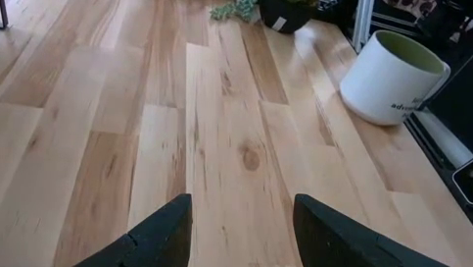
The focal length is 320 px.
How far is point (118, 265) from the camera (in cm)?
6.1
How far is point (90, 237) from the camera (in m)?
0.220
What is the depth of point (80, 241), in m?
0.217
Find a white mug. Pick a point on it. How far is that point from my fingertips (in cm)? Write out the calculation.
Where the fingertips would meet: at (248, 209), depth ≈ 11.0 cm
White mug: at (398, 73), depth ≈ 37.0 cm
Ahead = object depth − fingertip depth = 37.0 − 11.0 = 26.0 cm
Right of the fingertips ≈ 20.0 cm
Down from the fingertips ≈ -11.4 cm
Straight-line distance = √(ahead² + right² + down²) = √(26.0² + 20.0² + (-11.4)²) = 34.7 cm
